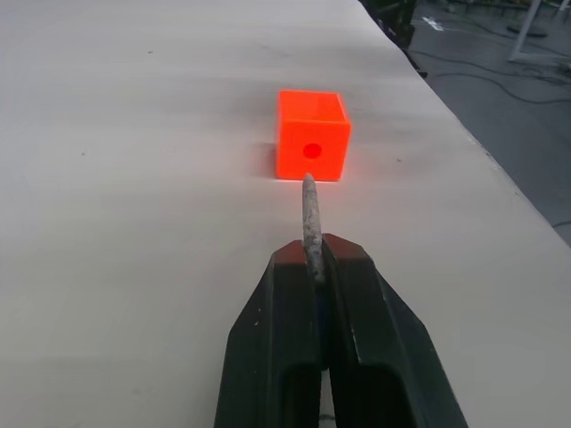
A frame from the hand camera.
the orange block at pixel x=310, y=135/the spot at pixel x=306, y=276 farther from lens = orange block at pixel x=310, y=135
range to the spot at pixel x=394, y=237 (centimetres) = 14
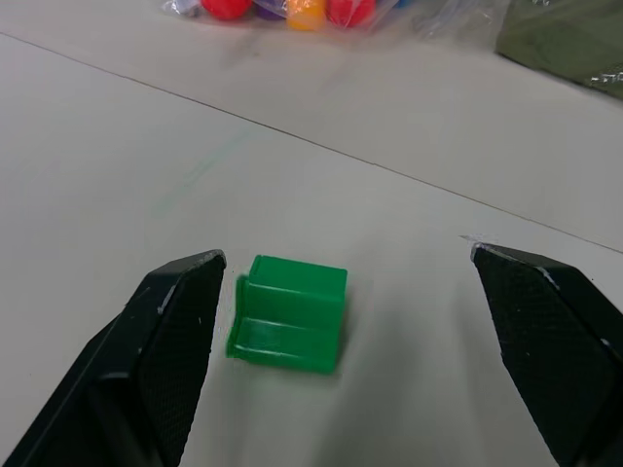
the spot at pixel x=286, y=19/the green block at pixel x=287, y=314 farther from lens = spot at pixel x=286, y=19
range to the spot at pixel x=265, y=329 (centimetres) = 11
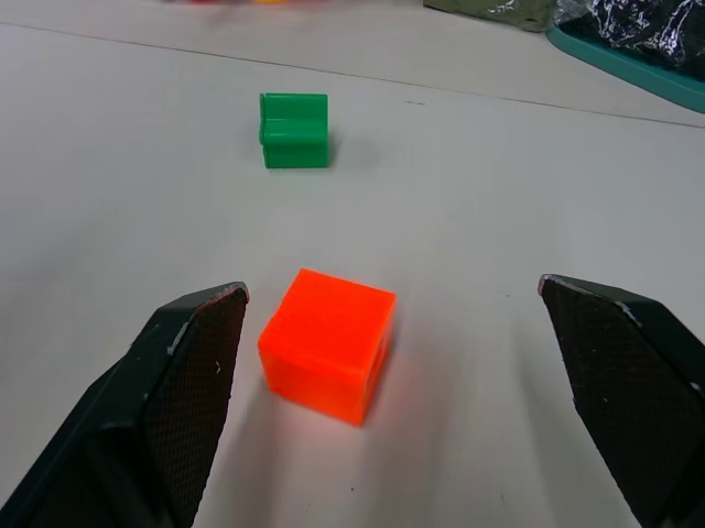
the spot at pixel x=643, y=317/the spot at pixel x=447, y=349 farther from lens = spot at pixel x=447, y=349
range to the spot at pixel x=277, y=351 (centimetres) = 11
